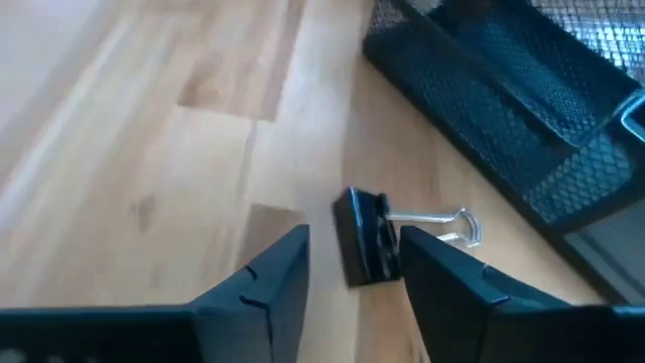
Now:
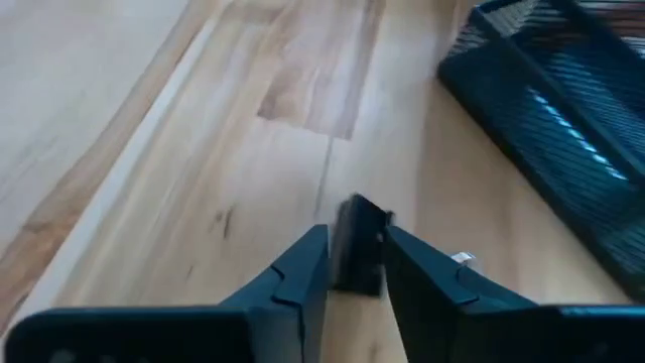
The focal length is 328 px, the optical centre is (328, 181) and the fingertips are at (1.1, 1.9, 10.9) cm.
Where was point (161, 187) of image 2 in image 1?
[73, 181]
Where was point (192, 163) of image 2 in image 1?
[107, 157]
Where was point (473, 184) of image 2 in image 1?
[400, 153]
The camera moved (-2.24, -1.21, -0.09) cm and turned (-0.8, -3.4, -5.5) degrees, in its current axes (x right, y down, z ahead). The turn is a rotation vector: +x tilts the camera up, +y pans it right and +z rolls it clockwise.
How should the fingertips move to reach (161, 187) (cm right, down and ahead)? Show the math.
Same point in image 1: (73, 181)
Lens distortion: small
With the camera's turn undone = (73, 181) rotated by (0.8, 3.4, 5.5) degrees = (104, 154)
Parallax in x = 104 − 161 = -57 px
Pixels from centre = 104 − 328 = -224 px
Depth = (focal length × move right − pixels from centre × move ahead) / parallax = (328 × (-2.24) − (-224) × (-0.09)) / (-57) = (-734.72 − 20.16) / (-57) = -754.88 / (-57) = 13.2 cm
Right of the camera = (x − centre x) × depth / focal length = (161 − 328) × 13.2 / 328 = -6.7 cm
Down from the camera = (y − centre y) × depth / focal length = (187 − 181) × 13.2 / 328 = 0.2 cm
Offset = (right, down, depth) − fingertips = (-6.7, 0.2, 13.2) − (1.1, 1.9, 10.9) = (-7.8, -1.7, 2.3) cm
Between the fingers? no
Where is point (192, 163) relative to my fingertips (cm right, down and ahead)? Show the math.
Same point in image 1: (107, 157)
Lens distortion: small
With the camera's turn undone = (107, 157) rotated by (0.8, 3.4, 5.5) degrees = (137, 134)
Parallax in x = 137 − 192 = -55 px
Pixels from centre = 137 − 328 = -191 px
Depth = (focal length × move right − pixels from centre × move ahead) / parallax = (328 × (-2.24) − (-191) × (-0.09)) / (-55) = (-734.72 − 17.19) / (-55) = -751.91 / (-55) = 13.7 cm
Right of the camera = (x − centre x) × depth / focal length = (192 − 328) × 13.7 / 328 = -5.7 cm
Down from the camera = (y − centre y) × depth / focal length = (163 − 181) × 13.7 / 328 = -0.8 cm
Offset = (right, down, depth) − fingertips = (-5.7, -0.8, 13.7) − (1.1, 1.9, 10.9) = (-6.8, -2.7, 2.8) cm
Between the fingers? no
